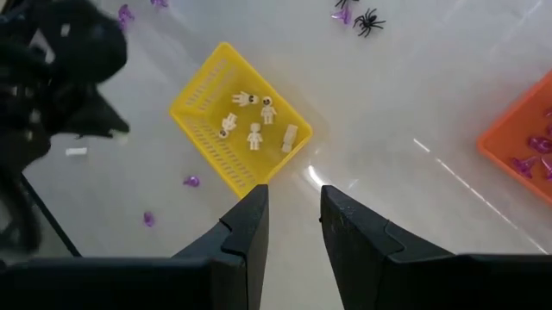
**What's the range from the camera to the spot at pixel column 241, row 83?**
367mm.

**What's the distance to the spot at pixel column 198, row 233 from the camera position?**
400mm.

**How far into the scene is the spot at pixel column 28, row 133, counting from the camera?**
186mm.

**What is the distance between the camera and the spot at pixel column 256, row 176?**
362mm.

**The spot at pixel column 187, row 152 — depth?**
404mm.

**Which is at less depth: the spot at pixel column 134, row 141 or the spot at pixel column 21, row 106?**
The spot at pixel column 21, row 106.

